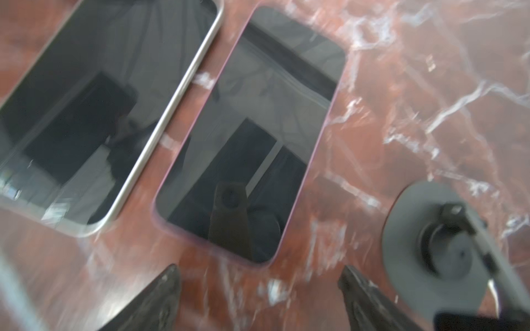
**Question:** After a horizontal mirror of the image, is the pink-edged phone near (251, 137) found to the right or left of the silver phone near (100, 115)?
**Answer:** left

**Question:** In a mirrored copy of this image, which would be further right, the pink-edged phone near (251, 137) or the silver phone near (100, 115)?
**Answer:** the silver phone

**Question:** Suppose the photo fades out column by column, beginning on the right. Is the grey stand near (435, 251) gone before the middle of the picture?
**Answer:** yes

